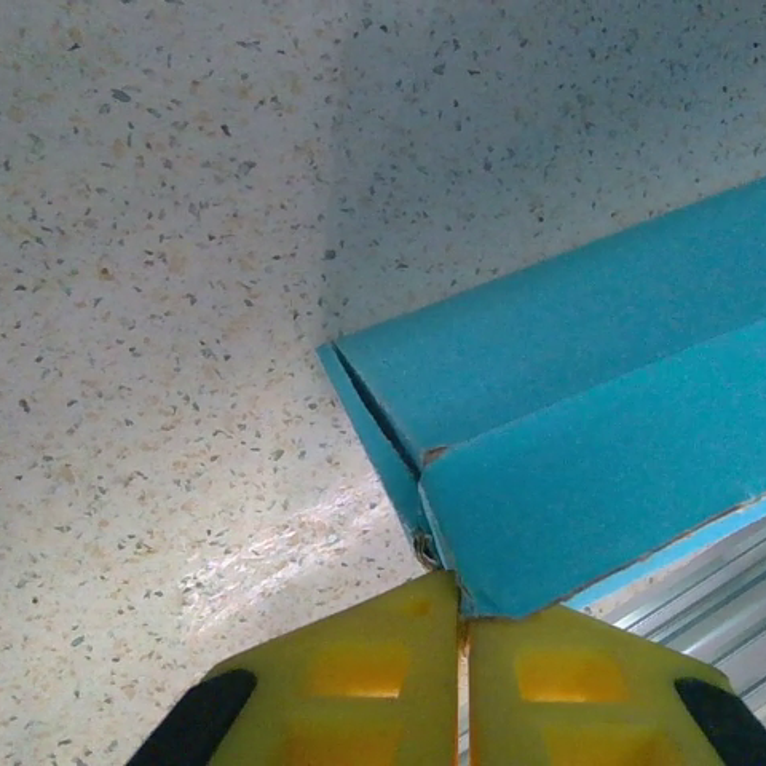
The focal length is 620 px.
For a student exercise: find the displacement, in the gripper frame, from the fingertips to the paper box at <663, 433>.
32 millimeters to the right, 21 millimeters up and 18 millimeters forward in the hand's frame.
